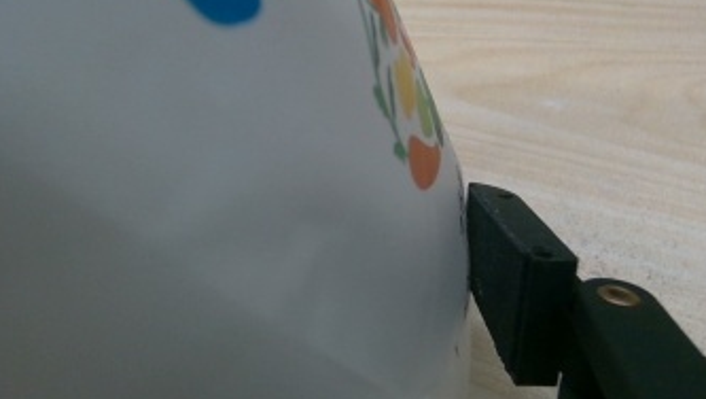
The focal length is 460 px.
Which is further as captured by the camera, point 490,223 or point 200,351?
point 490,223

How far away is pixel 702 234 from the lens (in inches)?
4.80

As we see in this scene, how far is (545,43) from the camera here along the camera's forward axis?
0.174 metres

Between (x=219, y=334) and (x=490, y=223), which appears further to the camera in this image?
(x=490, y=223)

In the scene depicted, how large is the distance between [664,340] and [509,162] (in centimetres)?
9.6

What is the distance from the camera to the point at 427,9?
0.675 feet

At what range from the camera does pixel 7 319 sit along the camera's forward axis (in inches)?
1.42

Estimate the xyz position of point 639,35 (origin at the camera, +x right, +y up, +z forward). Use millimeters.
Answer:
(105, 60, 164)

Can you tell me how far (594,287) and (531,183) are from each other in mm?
78

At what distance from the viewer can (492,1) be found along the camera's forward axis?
0.643ft

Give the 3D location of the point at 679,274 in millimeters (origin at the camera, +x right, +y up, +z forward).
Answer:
(85, -20, 118)

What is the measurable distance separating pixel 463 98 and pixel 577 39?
5.0 centimetres

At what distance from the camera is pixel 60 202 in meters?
0.037

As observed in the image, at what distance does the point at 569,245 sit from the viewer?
0.428 feet

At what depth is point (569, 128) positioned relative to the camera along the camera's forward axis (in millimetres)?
151

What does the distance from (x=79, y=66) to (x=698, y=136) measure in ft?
0.530

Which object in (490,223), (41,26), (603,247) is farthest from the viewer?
(603,247)

